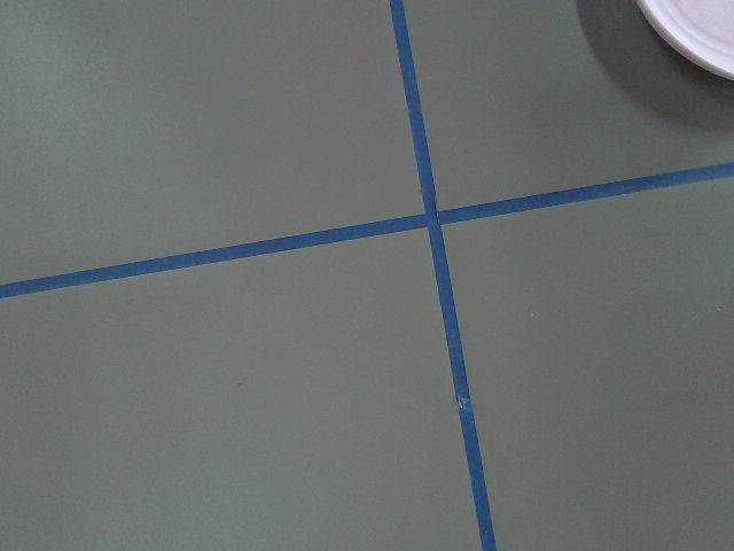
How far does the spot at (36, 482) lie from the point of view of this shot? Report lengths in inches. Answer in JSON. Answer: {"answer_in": 15.7}
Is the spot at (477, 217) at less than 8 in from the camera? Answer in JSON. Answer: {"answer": false}
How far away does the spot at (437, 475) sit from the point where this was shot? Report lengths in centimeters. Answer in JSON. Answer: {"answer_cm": 38.8}
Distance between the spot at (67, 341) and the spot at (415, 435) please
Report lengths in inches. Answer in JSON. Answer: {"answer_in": 10.6}
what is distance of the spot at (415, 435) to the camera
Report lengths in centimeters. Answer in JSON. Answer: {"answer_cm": 39.0}
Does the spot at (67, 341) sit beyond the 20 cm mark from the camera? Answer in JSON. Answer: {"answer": true}
